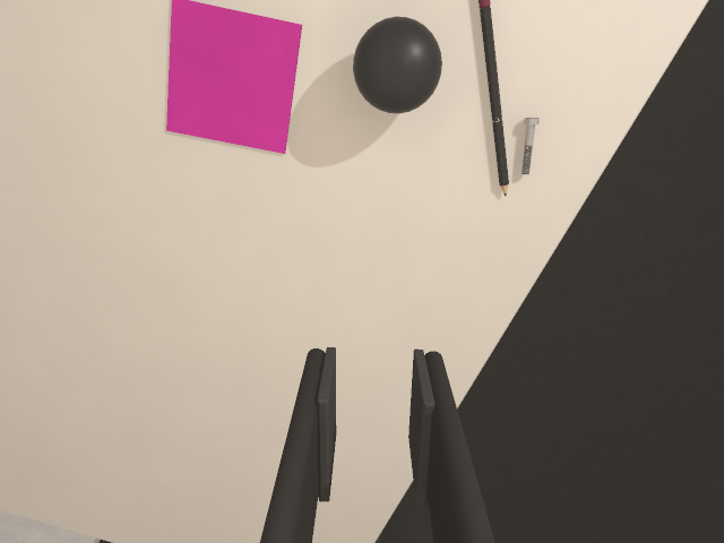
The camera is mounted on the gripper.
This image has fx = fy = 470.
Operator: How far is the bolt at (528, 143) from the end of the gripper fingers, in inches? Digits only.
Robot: 11.3
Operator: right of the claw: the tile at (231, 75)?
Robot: no
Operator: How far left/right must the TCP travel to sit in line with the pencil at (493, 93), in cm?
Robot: right by 8.5
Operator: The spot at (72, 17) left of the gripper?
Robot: yes
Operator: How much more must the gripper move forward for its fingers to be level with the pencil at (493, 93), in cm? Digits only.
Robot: 26.0
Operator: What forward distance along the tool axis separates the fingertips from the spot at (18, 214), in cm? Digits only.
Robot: 26.3
